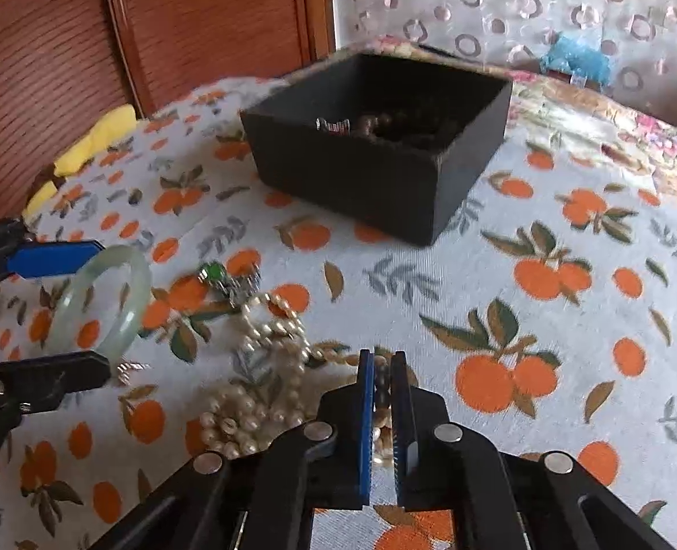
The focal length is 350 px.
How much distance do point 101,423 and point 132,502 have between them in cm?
4.5

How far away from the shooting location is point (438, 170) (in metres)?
0.138

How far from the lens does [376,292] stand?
0.548 feet

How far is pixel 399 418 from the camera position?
0.086 meters

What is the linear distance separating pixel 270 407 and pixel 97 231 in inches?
8.47

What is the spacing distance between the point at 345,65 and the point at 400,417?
0.824 ft

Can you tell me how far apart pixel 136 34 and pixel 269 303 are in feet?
3.046

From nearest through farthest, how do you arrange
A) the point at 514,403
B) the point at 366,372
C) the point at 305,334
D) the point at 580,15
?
the point at 366,372 → the point at 514,403 → the point at 305,334 → the point at 580,15

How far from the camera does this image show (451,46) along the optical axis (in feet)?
5.470

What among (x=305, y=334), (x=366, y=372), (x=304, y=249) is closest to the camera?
(x=366, y=372)

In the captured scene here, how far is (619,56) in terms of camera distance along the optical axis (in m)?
1.110

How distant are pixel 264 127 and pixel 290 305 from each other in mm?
101

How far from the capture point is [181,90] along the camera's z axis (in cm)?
85.8

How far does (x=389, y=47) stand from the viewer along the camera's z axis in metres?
1.176

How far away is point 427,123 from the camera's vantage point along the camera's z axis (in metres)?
0.238

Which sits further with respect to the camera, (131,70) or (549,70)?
(549,70)

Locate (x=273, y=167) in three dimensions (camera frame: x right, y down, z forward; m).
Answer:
(-0.041, -0.066, 0.209)

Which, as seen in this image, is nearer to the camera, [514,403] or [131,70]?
[514,403]

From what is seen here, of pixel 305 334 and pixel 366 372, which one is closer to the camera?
pixel 366 372

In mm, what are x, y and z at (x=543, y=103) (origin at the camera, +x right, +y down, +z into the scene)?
(637, -556, 896)

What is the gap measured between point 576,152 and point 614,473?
34.32 inches

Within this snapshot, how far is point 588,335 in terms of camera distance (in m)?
0.134

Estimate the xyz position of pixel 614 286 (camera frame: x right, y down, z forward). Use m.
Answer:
(0.147, 0.006, 0.147)
